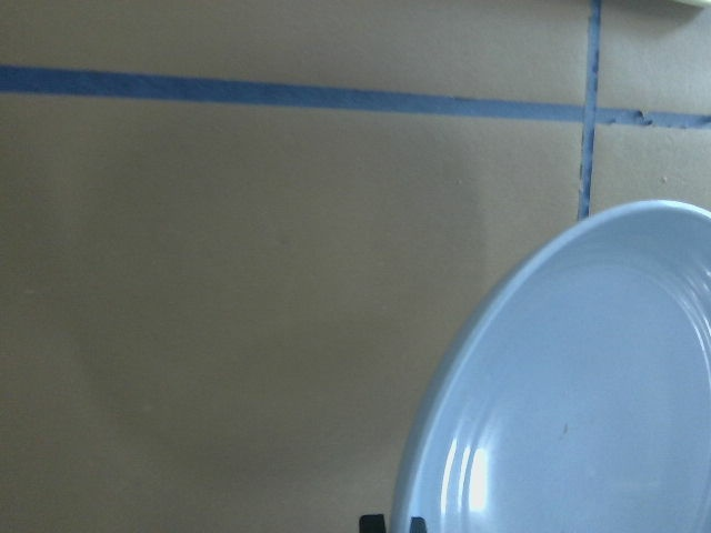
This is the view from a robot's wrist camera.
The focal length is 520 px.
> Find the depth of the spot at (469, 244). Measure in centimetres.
28.9 cm
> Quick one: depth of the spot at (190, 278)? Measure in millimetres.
224 mm
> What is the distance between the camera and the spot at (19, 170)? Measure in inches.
7.5 in
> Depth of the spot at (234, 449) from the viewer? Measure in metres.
0.244 m
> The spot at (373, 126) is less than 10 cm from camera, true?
No
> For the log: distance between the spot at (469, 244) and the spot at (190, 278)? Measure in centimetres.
15.1 cm
